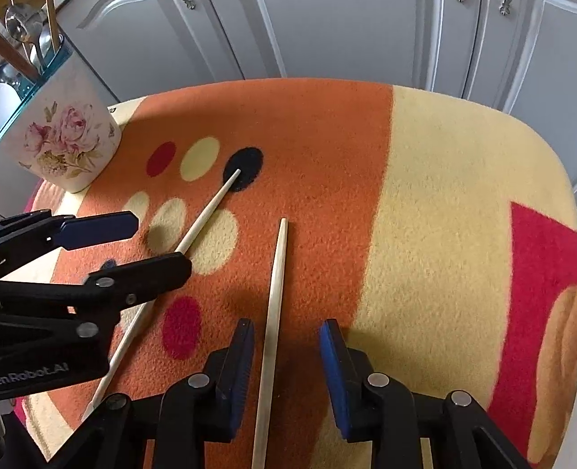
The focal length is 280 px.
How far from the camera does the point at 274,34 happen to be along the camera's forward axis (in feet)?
1.341

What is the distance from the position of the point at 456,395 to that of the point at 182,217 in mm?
174

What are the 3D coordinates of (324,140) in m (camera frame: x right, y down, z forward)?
(0.024, -0.062, 0.174)

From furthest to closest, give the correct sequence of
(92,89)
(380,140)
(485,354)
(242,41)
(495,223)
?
(242,41), (92,89), (380,140), (495,223), (485,354)

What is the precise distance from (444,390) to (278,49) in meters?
0.551

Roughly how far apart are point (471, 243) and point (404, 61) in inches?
16.20

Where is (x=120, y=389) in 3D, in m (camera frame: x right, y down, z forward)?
(-0.105, 0.094, 0.130)

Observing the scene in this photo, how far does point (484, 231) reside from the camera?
0.127m

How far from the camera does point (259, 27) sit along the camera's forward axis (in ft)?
1.312

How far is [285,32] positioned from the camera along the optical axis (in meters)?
0.399

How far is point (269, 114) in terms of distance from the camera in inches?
7.72

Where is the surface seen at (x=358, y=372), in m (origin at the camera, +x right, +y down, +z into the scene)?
(0.023, 0.044, 0.081)

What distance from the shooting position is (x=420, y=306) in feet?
0.391

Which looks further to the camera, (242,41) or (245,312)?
(242,41)

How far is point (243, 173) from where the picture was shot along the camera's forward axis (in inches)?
6.91

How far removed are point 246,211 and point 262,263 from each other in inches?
1.39

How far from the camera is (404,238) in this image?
0.135 metres

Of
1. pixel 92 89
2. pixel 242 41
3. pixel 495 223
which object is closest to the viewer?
pixel 495 223

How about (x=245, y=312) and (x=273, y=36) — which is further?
(x=273, y=36)

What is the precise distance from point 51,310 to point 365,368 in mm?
116

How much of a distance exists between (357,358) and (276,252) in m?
0.072

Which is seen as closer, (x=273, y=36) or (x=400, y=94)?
(x=400, y=94)

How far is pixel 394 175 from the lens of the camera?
0.152 metres
